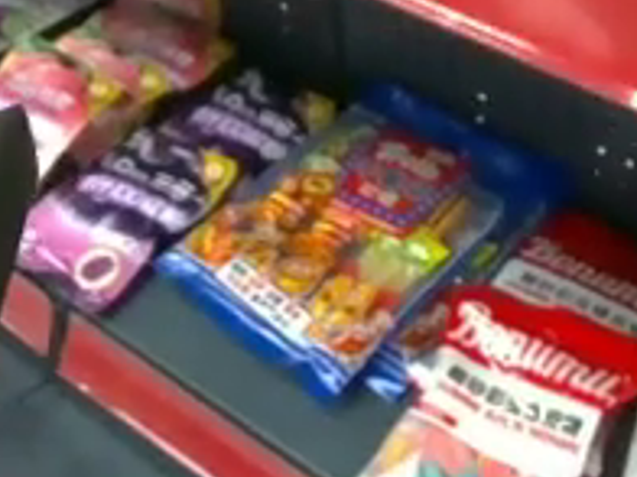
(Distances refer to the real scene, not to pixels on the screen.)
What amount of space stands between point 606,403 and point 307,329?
0.19m

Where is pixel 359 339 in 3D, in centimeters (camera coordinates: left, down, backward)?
(-2.7, 6.3, -66.4)

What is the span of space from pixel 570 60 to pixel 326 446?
41.4 cm

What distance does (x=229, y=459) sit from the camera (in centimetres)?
66.4

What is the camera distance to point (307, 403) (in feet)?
2.19

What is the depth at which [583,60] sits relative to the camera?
275mm

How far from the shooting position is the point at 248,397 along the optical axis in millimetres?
675

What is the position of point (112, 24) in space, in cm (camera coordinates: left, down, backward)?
(17.9, -18.8, -94.1)

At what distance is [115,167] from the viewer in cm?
80.8

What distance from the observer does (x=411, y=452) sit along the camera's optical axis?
62.1 cm

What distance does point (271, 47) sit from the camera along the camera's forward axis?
2.950ft

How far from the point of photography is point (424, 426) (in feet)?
2.06

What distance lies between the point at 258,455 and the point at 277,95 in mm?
326

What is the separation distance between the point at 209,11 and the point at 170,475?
18.13 inches

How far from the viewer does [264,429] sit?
2.165 ft

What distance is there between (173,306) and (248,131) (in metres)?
0.17

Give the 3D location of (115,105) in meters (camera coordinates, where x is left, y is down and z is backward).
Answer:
(0.155, -0.102, -0.832)
